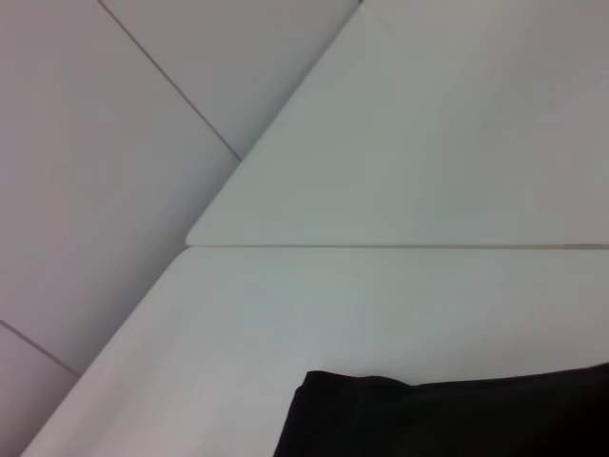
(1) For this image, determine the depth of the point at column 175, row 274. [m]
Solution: That's 0.750 meters.
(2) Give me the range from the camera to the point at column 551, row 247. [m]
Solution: About 0.401 meters.
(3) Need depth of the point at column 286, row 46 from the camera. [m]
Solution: It's roughly 0.954 meters from the lens.
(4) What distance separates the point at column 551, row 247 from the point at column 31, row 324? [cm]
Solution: About 63.5 centimeters, straight-line.
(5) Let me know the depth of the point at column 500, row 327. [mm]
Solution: About 377 millimeters.
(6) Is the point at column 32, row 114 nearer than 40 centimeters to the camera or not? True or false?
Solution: false
